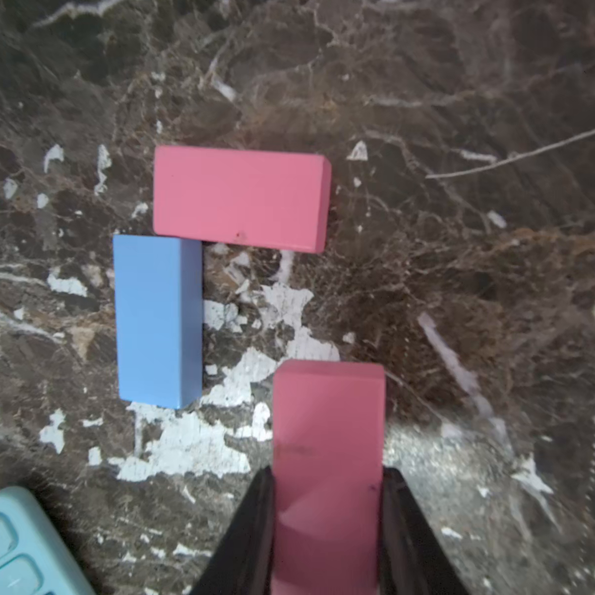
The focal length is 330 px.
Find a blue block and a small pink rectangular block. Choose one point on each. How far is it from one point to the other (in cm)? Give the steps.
Blue block: at (157, 265), depth ≈ 12.0 cm
Small pink rectangular block: at (234, 197), depth ≈ 11.1 cm
Difference in the image plane ≈ 3.6 cm
Depth difference = 12.0 - 11.1 = 0.9 cm
Distance = √(difference in the image plane² + depth difference²) = √(3.6² + 0.9²) = 3.7 cm
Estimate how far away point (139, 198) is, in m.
0.136
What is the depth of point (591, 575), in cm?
12.0
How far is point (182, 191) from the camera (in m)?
0.115
